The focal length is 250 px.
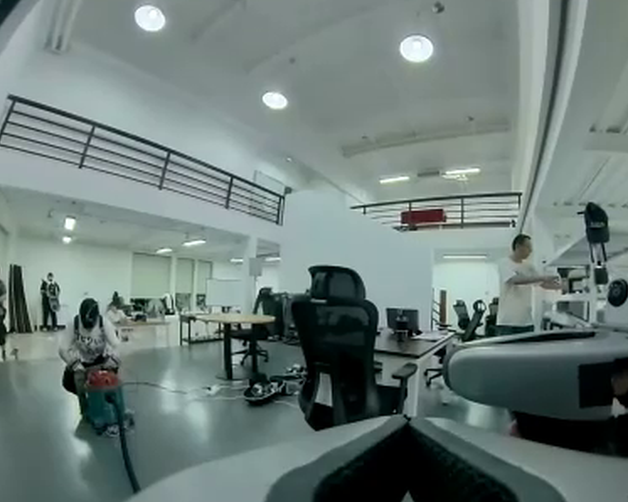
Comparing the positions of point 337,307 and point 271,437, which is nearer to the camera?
point 337,307

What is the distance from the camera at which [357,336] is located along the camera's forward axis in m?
1.113

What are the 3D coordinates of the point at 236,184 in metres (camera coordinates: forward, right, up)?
(6.329, -1.857, 1.568)

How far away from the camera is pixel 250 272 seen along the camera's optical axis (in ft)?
18.942

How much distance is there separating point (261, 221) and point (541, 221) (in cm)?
598.9

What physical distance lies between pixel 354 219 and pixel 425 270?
1952mm

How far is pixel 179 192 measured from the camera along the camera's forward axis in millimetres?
5206

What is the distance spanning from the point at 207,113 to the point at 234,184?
68.53 inches

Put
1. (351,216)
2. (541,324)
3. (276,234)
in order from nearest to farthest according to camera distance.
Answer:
(541,324) → (351,216) → (276,234)

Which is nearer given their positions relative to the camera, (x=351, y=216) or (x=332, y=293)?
(x=332, y=293)

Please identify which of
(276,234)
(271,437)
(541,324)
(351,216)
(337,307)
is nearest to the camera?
(337,307)

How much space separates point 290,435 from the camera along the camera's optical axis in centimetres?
172.4

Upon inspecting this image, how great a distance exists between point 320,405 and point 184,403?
1.924m

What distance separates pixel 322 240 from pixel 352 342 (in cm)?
493.7

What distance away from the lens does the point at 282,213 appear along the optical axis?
7.297m

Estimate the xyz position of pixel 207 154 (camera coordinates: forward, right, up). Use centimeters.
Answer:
(580.1, -240.1, 213.0)

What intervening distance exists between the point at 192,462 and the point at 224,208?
5.241 metres

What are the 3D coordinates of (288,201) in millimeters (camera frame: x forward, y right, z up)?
(7134, -692, 1324)

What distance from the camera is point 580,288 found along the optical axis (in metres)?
1.374

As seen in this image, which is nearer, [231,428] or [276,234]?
[231,428]

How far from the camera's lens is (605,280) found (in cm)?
79.5

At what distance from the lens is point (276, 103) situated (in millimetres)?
5534

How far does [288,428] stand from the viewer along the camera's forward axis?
183.2cm
